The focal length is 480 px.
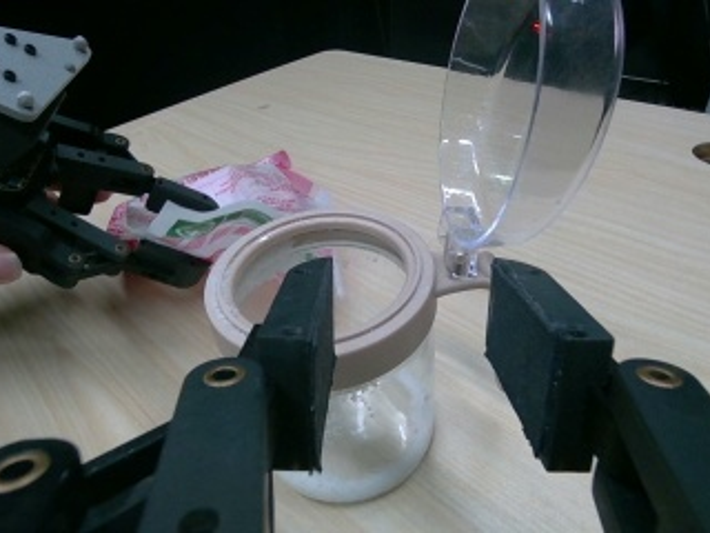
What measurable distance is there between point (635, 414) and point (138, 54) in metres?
1.429

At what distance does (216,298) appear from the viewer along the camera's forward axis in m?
0.163

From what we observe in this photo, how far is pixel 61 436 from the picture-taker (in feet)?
0.776

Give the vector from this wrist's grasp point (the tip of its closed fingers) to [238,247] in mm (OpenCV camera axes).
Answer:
(-56, -13, 70)

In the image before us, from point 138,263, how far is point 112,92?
3.819ft

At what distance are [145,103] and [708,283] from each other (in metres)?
1.356

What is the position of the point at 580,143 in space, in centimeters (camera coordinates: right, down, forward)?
(5.0, -2.7, 10.5)

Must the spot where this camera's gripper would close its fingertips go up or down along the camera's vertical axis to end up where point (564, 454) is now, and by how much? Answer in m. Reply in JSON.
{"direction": "down", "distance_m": 0.024}

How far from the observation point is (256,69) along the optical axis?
60.52 inches

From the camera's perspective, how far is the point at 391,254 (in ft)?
0.595

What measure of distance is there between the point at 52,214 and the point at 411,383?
0.191 m

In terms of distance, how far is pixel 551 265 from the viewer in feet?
0.977

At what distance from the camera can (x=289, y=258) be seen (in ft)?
0.643

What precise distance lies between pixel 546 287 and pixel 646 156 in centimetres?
38.2

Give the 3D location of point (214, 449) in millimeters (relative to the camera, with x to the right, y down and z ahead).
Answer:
(-16, 20, 54)

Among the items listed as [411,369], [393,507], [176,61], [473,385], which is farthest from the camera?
[176,61]

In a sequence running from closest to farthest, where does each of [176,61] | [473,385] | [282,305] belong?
[282,305] < [473,385] < [176,61]

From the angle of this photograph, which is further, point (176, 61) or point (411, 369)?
point (176, 61)

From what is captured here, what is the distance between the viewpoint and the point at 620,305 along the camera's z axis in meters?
0.265

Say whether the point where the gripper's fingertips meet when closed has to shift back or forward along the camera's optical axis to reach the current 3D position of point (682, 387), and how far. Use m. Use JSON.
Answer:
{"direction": "back", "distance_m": 0.048}

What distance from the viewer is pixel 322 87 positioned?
600mm

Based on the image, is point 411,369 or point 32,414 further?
point 32,414

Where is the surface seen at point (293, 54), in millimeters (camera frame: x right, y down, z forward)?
(-204, -716, 1631)

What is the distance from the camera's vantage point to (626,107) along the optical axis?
18.65 inches

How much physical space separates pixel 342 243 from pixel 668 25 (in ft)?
6.837

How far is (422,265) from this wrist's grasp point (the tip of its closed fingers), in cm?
5.3

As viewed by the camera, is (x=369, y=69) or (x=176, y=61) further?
(x=176, y=61)
